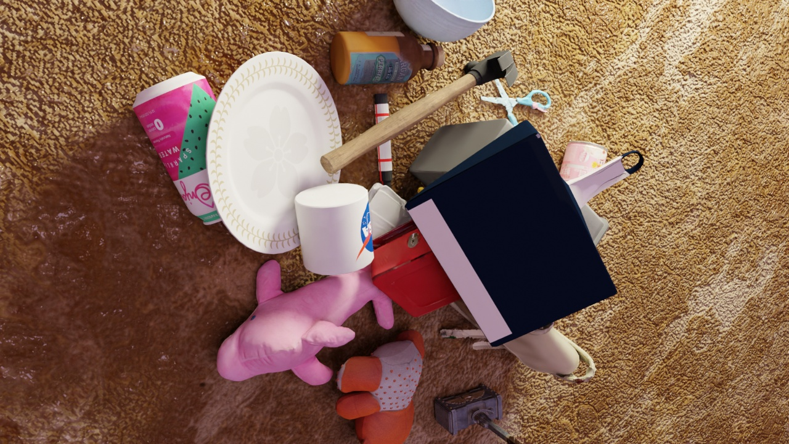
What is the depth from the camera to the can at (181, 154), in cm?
67.2
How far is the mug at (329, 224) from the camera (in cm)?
73.2
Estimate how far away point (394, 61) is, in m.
0.740
